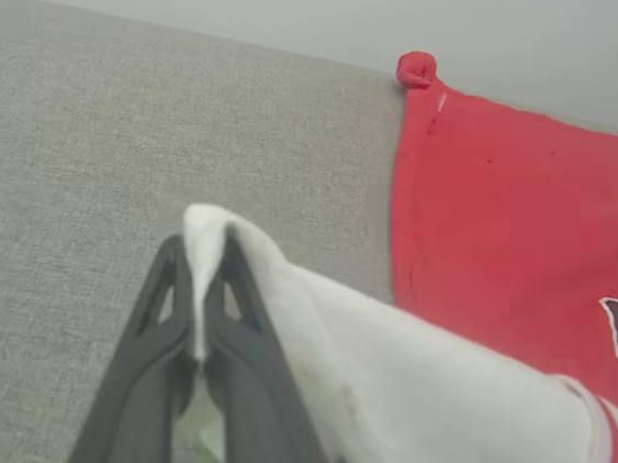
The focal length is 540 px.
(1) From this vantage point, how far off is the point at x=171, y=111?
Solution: about 29.4 centimeters
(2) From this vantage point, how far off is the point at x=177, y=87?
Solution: about 31.8 centimeters
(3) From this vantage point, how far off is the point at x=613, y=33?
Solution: about 61.7 centimeters
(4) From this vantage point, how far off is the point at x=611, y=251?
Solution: about 29.2 centimeters
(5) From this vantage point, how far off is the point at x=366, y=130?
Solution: about 33.8 centimeters
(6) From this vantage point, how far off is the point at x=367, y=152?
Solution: about 31.4 centimeters
